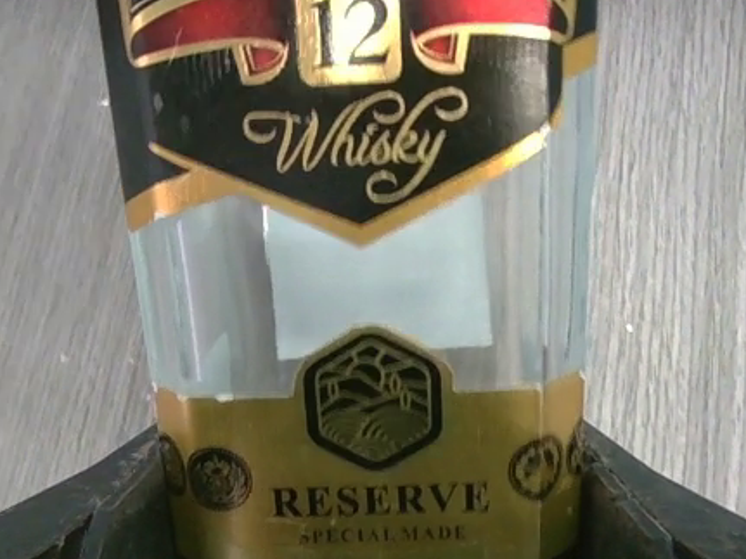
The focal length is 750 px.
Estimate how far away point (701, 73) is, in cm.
20.7
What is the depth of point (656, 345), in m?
0.19
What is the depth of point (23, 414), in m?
0.20
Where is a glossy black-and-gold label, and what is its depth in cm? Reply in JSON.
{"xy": [343, 52], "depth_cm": 8.6}
